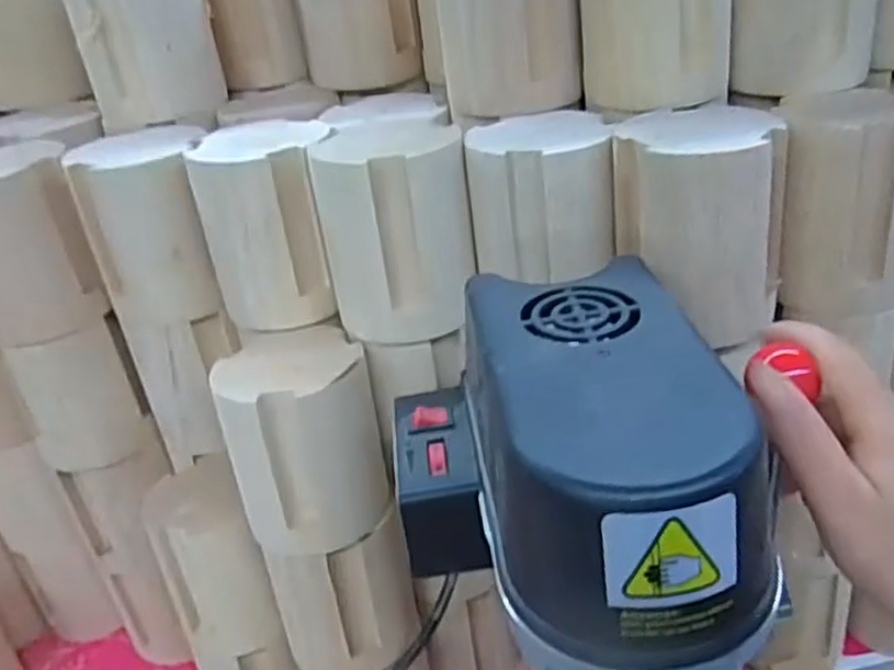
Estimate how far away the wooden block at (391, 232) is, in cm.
42.8
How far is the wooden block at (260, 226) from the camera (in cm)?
44.7
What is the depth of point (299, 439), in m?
0.393
